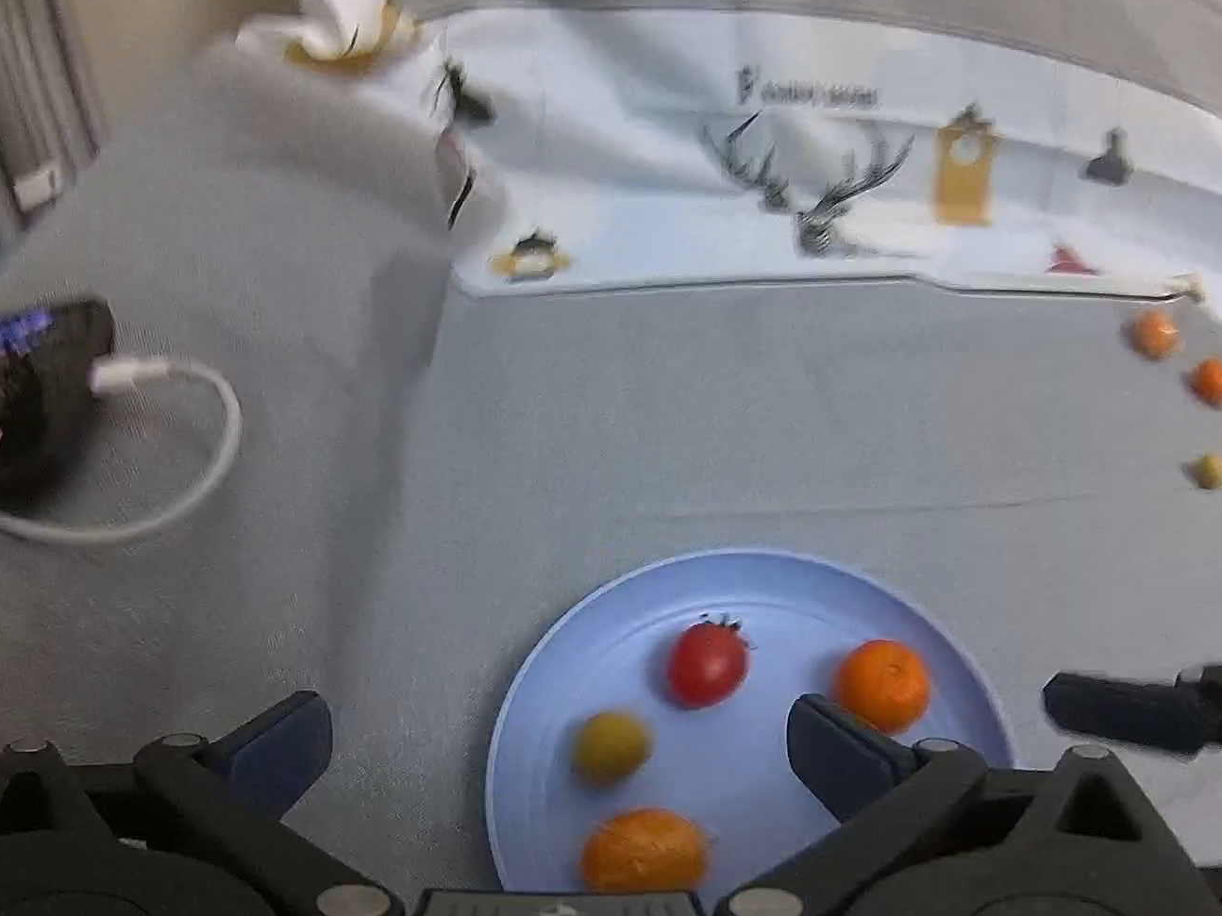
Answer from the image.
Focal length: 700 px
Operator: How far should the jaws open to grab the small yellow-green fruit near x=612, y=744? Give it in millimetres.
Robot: 30 mm
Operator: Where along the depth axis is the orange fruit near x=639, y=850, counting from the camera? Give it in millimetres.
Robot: 204 mm
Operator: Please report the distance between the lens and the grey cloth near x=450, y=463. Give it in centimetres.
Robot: 35.6 cm
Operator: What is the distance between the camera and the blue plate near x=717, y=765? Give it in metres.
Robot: 0.249 m
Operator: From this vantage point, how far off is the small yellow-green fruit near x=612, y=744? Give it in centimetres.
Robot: 24.1 cm
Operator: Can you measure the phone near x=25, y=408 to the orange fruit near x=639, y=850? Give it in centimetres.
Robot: 22.0 cm
